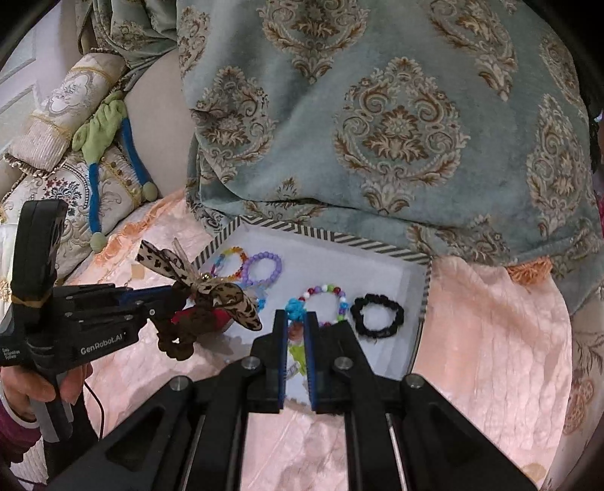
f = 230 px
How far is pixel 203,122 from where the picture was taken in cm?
37
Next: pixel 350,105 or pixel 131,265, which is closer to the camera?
pixel 350,105
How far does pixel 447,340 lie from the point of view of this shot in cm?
22
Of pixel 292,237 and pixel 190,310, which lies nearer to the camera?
pixel 190,310
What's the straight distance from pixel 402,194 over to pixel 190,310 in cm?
32
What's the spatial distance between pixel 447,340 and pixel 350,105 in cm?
35
